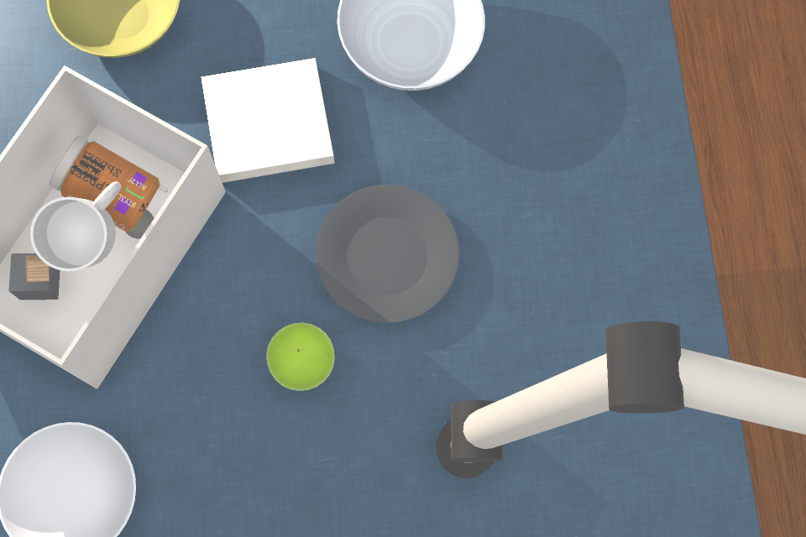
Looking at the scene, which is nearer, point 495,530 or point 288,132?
point 495,530

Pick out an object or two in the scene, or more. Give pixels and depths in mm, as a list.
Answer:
- bowl [67, 484]: 1423 mm
- cube [36, 269]: 1410 mm

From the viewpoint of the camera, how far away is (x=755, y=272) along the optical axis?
214.7 centimetres

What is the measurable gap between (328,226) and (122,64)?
0.36 m

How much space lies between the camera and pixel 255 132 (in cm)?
151.7

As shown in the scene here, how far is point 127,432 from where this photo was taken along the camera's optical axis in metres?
1.45

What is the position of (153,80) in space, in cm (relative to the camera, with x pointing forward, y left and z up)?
(156.5, 33.4, 25.1)

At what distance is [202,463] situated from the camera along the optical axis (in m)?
1.44

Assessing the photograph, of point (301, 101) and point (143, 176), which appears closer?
point (143, 176)

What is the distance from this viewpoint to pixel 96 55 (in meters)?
1.52

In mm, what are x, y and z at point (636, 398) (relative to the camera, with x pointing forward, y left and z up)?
(866, -173, -97)

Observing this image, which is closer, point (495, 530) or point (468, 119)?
point (495, 530)

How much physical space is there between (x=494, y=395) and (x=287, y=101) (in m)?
0.47

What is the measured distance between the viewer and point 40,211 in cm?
129.4

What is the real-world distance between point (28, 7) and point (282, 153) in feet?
1.37

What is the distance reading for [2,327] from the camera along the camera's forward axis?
130.3cm

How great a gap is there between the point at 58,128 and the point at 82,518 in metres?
0.48

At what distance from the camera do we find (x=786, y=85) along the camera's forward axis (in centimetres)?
224.4
